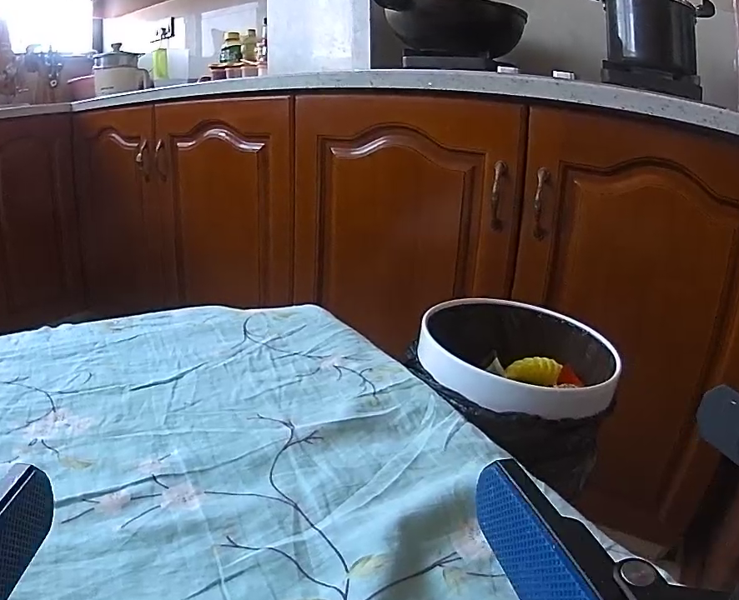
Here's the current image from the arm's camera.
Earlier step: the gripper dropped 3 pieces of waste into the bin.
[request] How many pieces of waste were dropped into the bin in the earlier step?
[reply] 3 pieces
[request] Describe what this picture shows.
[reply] A kitchen with brown wooden cabinets, pots on the counter, a lined trash bin and a table covered with a light blue floral cloth, seen between two blue gripper fingers.
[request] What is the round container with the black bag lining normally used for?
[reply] It is normally used for holding trash.
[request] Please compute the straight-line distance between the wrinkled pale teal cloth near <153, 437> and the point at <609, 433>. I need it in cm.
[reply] 76.0
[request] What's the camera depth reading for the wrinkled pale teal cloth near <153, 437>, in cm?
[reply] 33.1
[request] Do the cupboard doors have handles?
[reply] Yes, the cupboard doors have handles.
